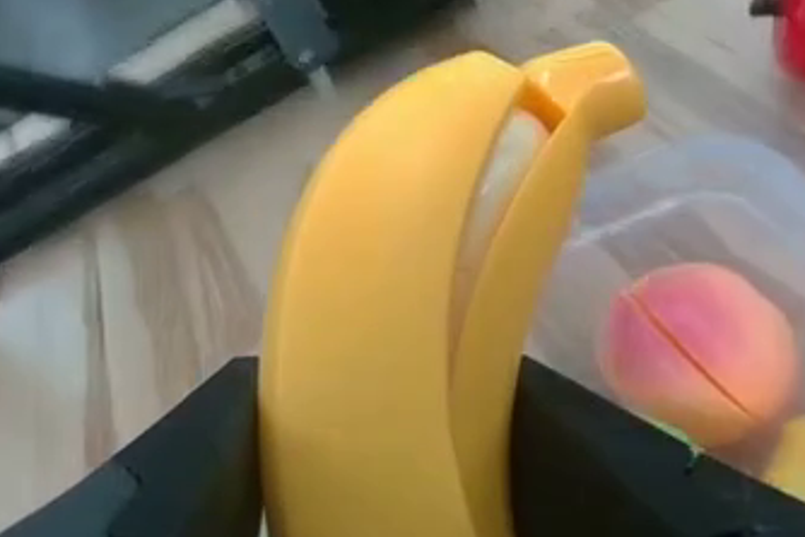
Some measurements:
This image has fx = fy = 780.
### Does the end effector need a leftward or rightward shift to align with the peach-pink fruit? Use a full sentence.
Measured against the claw, the peach-pink fruit lies right.

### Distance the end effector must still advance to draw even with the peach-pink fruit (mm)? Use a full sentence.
Ignoring sideways offset, the peach-pink fruit is ahead of the fingertips along the tool axis by 92mm.

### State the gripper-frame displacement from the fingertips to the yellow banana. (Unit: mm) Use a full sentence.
In the end effector's own frame, reaching the yellow banana takes a move of 0mm right, 17mm up and 25mm back.

